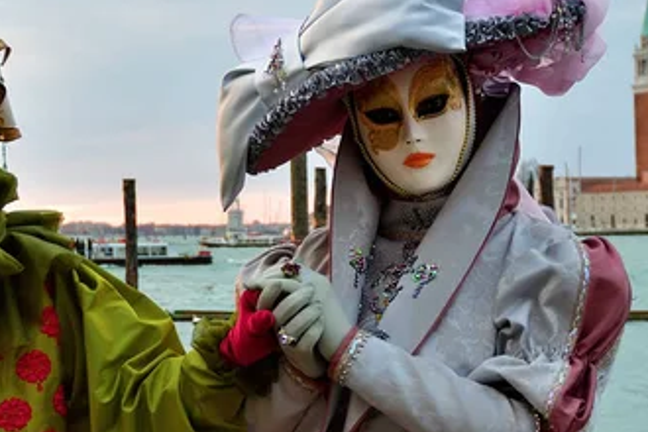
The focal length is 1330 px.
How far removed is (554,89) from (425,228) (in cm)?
38

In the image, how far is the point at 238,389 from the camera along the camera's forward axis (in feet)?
7.23

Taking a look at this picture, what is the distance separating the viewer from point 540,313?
215 cm

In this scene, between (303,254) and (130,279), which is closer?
(303,254)

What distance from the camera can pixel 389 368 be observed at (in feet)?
6.77

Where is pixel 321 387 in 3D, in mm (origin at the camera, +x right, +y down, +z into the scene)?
(-5, 282, 2189)

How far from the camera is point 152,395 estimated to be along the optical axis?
2.28 m

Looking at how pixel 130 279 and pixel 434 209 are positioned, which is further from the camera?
pixel 130 279

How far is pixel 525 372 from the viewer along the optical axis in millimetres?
2071

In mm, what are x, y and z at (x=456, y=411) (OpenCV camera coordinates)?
(201, 297, 2037)

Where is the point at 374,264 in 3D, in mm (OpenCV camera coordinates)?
(88, 84, 2344)

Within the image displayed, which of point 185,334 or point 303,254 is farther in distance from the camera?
point 185,334

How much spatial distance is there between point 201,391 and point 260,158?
1.44 feet

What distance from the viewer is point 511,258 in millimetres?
2229

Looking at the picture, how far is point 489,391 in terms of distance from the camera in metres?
2.08

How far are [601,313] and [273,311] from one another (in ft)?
1.75

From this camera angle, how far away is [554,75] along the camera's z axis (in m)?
2.41

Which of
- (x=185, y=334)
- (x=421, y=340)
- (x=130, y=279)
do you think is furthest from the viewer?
(x=185, y=334)

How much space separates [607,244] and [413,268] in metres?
0.33

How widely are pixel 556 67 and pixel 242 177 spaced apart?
0.60m

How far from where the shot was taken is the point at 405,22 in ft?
6.97

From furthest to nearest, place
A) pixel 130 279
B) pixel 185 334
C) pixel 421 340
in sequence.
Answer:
pixel 185 334, pixel 130 279, pixel 421 340

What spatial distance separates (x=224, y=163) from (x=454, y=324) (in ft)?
1.66
